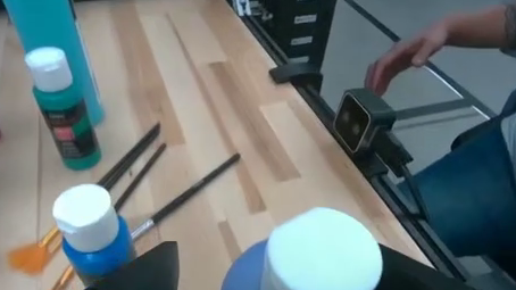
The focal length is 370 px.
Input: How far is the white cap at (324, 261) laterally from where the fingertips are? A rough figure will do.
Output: 1 cm right
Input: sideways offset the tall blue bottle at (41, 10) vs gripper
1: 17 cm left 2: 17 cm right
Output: 1
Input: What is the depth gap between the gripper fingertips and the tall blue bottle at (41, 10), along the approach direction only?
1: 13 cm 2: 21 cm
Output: 2
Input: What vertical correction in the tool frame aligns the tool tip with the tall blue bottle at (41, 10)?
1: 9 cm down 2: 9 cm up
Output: 2
